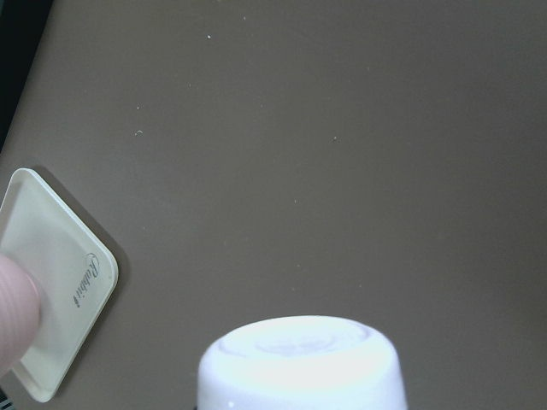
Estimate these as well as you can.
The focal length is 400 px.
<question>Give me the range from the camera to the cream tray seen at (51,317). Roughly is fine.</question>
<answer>57 centimetres, roughly.</answer>
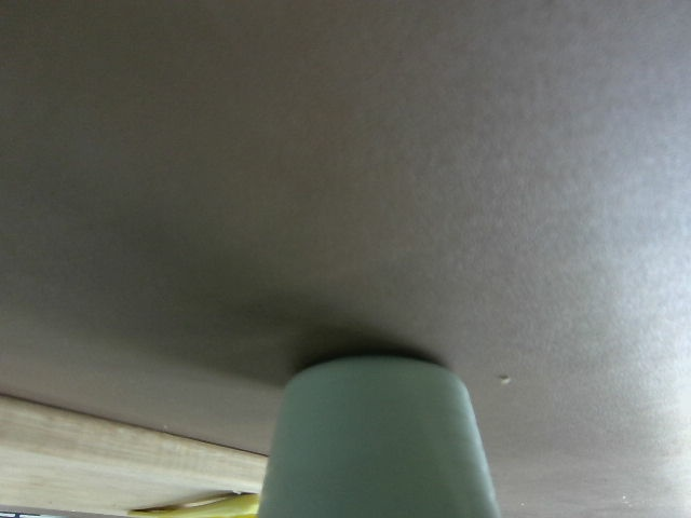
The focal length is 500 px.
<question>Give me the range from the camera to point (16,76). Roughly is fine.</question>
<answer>6 centimetres, roughly.</answer>
